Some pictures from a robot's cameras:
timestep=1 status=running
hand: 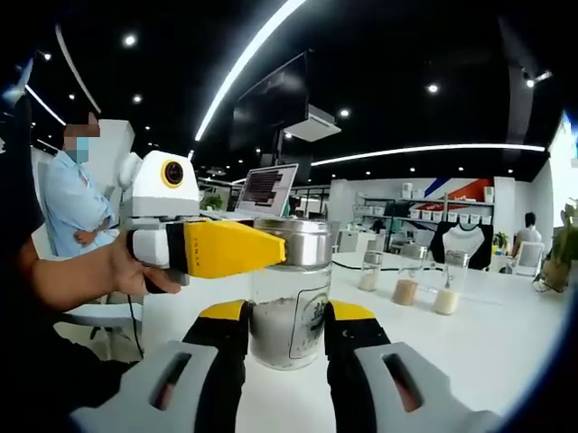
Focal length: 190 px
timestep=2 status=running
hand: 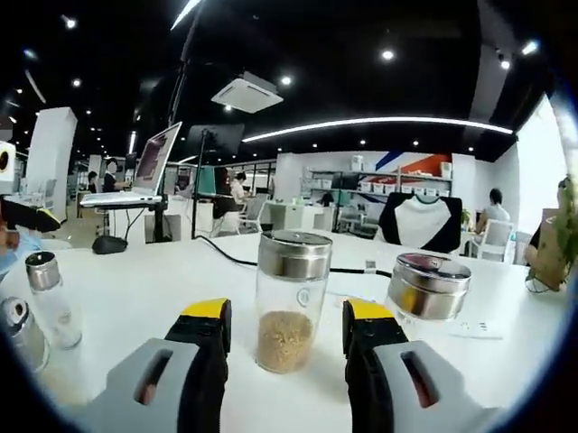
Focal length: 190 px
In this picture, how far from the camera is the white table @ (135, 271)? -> That's 26 cm.
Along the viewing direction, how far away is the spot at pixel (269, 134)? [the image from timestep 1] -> It's roughly 77 cm from the lens.
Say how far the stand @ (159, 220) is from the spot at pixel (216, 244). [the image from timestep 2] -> About 31 cm.
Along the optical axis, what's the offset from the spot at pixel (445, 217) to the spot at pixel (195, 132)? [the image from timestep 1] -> 91 cm farther.
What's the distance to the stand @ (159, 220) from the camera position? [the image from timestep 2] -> That's 61 cm.
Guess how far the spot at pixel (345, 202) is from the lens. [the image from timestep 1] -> It's 567 cm away.
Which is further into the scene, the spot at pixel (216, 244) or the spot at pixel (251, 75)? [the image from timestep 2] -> The spot at pixel (251, 75) is more distant.
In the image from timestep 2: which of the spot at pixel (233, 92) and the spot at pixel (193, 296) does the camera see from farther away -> The spot at pixel (233, 92) sits farther back.
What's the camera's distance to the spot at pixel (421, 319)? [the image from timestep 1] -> 23 cm from the camera.
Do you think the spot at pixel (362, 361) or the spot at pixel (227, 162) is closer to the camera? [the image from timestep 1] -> the spot at pixel (362, 361)
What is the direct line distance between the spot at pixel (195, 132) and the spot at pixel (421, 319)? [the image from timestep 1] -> It comes to 544 cm.
